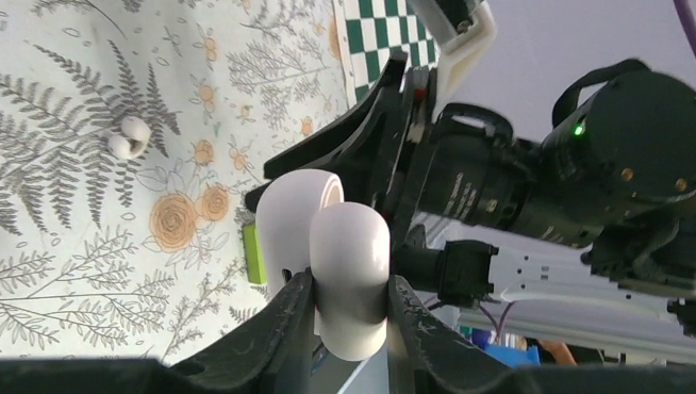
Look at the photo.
point (300, 358) observed depth (inches): 3.9
point (295, 116) depth estimate (inches): 17.5
point (384, 364) depth estimate (inches): 25.3
distance from point (259, 355) to point (295, 116) (inches): 15.1
camera-to-point (342, 58) distance (inches): 20.3
point (263, 387) depth from viewpoint (inches): 2.4
